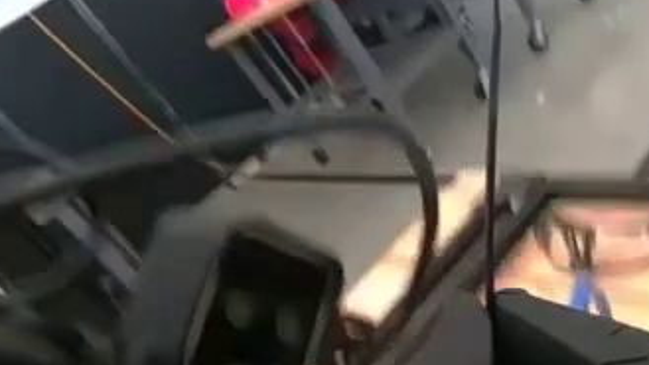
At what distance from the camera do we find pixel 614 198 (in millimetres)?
549

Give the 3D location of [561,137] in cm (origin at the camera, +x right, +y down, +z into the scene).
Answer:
(96.2, -18.7, 248.6)

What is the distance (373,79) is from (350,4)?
0.87 metres

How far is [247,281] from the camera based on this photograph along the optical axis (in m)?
0.19

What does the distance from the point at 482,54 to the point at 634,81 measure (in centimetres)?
117.5

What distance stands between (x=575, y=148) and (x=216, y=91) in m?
2.88

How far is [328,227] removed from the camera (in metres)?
3.17

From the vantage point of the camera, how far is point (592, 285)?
488 millimetres

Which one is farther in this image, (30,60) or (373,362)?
(30,60)

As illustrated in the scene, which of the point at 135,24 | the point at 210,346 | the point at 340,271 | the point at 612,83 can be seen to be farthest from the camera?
the point at 135,24

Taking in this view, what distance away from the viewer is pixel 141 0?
173.74 inches

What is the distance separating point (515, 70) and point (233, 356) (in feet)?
10.98

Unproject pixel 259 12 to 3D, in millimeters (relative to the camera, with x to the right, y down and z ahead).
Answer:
(-306, -843, 3300)

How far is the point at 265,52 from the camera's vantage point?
4.22 metres

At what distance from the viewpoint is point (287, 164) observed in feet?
14.52

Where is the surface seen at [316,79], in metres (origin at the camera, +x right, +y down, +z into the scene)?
(-0.032, -0.664, 4.229)

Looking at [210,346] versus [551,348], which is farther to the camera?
[210,346]

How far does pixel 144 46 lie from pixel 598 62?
2934 mm

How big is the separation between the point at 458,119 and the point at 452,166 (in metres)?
0.45

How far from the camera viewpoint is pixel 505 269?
1.900ft

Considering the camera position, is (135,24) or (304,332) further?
(135,24)

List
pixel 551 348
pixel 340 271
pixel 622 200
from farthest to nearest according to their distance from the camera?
pixel 622 200
pixel 340 271
pixel 551 348

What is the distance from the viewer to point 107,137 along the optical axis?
442.1cm
